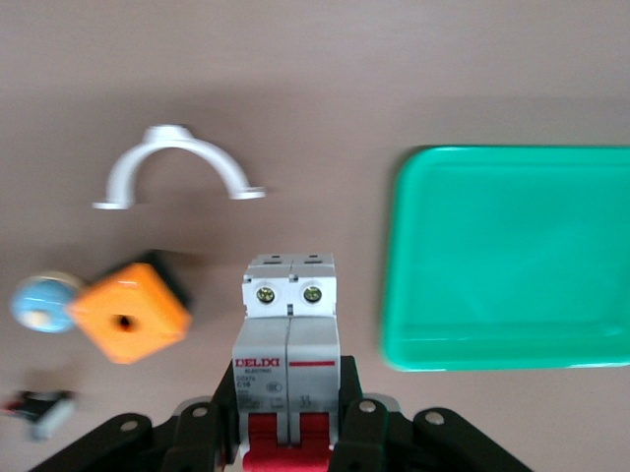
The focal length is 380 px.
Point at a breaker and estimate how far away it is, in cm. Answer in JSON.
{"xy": [285, 354], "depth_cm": 13.2}
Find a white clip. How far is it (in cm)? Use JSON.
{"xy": [162, 137], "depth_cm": 34.0}
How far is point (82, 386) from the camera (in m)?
0.47
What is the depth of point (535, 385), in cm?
50.3
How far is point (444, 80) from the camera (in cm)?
34.3
